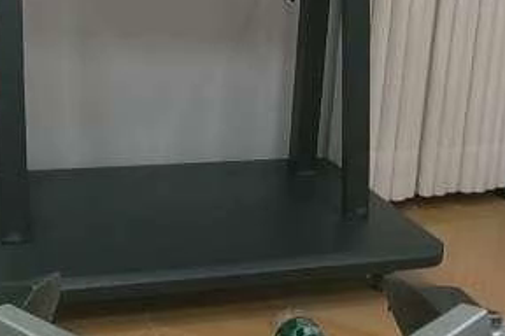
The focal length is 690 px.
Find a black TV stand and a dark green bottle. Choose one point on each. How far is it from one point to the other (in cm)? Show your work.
Black TV stand: pixel (181, 224), depth ≈ 103.5 cm
Dark green bottle: pixel (298, 333), depth ≈ 80.5 cm
Difference across the image ≈ 17.1 cm
Depth difference = 103.5 − 80.5 = 23.0 cm
Distance = √(difference across the image² + depth difference²) = √(17.1² + 23.0²) = 28.7 cm
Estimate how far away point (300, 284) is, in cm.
104.1
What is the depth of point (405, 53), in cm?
124.9
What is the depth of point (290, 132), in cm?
139.7
